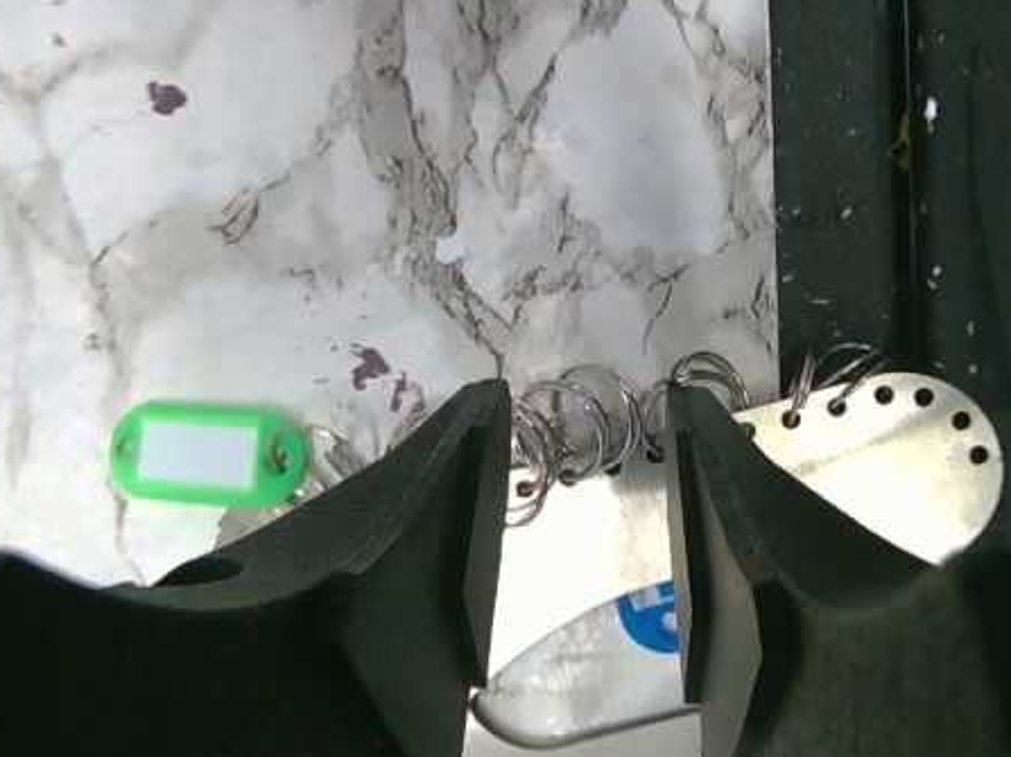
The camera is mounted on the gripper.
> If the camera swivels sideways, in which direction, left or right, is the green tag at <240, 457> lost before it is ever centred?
right
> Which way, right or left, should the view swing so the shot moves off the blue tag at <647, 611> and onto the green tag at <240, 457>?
left
